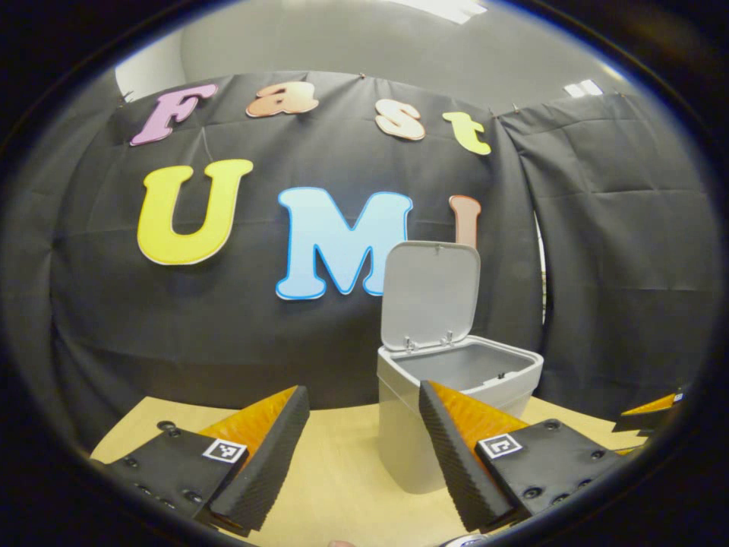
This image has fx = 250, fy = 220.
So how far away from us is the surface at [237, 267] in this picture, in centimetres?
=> about 51.1 cm
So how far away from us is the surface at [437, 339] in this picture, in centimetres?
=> about 41.1 cm
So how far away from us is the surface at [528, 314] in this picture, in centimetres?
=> about 79.5 cm
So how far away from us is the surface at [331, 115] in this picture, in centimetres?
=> about 62.1 cm
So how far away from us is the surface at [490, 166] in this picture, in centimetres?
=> about 80.1 cm
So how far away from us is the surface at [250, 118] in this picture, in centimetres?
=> about 53.9 cm
